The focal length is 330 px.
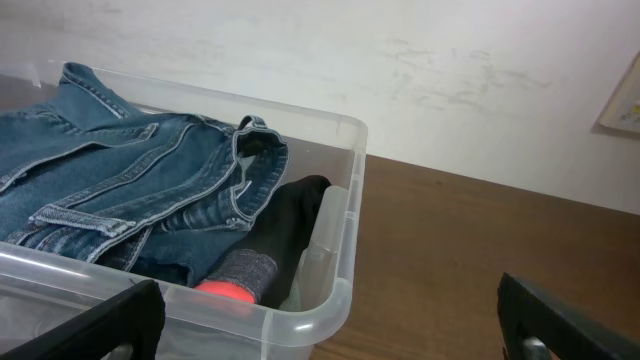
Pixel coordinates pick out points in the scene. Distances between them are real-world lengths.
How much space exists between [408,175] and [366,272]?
27.4 centimetres

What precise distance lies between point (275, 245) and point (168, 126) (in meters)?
0.180

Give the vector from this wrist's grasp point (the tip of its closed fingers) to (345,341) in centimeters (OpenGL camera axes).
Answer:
(2.4, -10.3, -17.8)

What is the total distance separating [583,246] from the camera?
463 mm

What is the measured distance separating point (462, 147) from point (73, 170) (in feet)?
1.858

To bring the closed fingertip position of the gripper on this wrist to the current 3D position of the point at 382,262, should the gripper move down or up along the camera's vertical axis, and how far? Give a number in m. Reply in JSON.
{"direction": "down", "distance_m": 0.059}

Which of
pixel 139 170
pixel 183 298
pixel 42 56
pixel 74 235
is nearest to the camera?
pixel 183 298

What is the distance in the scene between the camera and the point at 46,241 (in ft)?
0.570

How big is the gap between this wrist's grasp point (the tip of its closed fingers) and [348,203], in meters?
0.121

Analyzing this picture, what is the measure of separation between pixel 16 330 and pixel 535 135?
679mm

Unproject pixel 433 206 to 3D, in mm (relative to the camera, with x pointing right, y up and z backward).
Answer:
(179, -43, -497)

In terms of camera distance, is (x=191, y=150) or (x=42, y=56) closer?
(x=191, y=150)

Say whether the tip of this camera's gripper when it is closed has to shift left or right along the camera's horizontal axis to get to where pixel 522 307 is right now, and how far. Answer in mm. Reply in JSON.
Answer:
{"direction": "right", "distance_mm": 52}

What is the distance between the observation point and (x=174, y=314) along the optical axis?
0.129 metres

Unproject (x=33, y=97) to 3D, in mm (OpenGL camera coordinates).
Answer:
(-323, 93, -366)

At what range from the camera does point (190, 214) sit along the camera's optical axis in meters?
0.224

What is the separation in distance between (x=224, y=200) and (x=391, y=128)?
1.416 ft

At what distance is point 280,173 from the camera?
1.054 ft

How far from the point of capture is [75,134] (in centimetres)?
32.5

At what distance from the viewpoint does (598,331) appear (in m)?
0.063

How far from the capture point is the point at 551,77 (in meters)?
0.502

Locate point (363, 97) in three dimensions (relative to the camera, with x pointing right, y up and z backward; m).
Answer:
(0.084, 0.147, -0.587)

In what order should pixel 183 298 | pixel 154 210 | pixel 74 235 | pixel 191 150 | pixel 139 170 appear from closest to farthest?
1. pixel 183 298
2. pixel 74 235
3. pixel 154 210
4. pixel 139 170
5. pixel 191 150

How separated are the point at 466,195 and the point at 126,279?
0.526 metres

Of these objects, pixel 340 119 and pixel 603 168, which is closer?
pixel 340 119

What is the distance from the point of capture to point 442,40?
51.6cm
